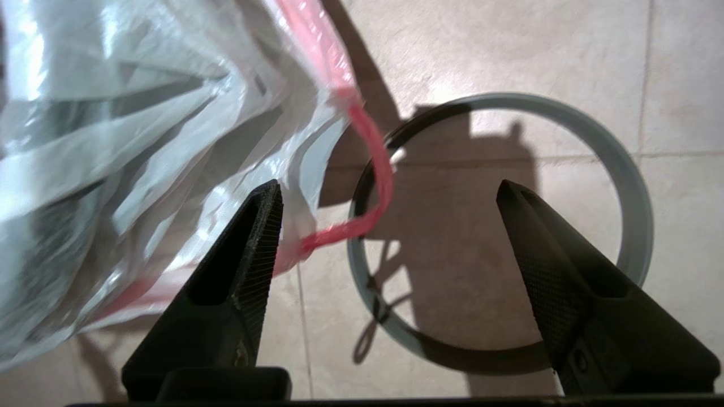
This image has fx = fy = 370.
Query: i need the depth for the spot at (416, 86)
No need to be exact. Spell it out.
Result: Thirty-one centimetres.
Query: Distance, the spot at (522, 129) to the spot at (478, 55)? No need to be exact. Spell it out.
Result: Seven centimetres.
Query: Estimate depth: the spot at (522, 129). No need to be exact. Spell it out.
Result: Thirty-one centimetres.
Query: Okay, the spot at (378, 265) versus the spot at (478, 55): which one's closer to the camera?
Result: The spot at (478, 55).
Query: What's the length of the vector from the spot at (378, 265) to the spot at (416, 86)? No need to be exact. Spell it out.
Result: Seventeen centimetres.
Query: How far away from the viewer does the spot at (291, 322) sit? No need to be exact. Spell it out.
Result: Thirty-nine centimetres.
Query: How far is the spot at (455, 128) from where the picture was taken? No need to be exact. Spell it out.
Result: Thirty-two centimetres.
Query: What is the distance between the camera and the spot at (382, 30)? No need to be exact. Spell it out.
Result: Thirty-one centimetres.
